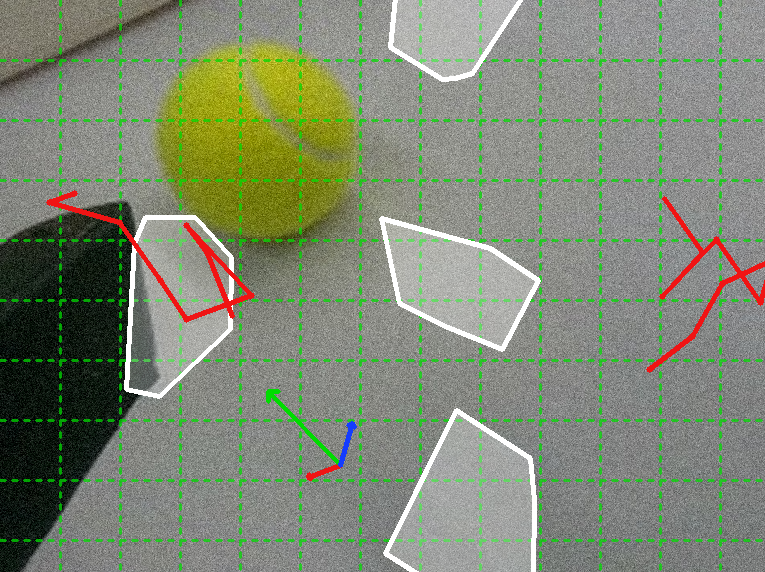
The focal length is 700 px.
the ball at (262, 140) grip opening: 6.1cm
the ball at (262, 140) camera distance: 21.0cm
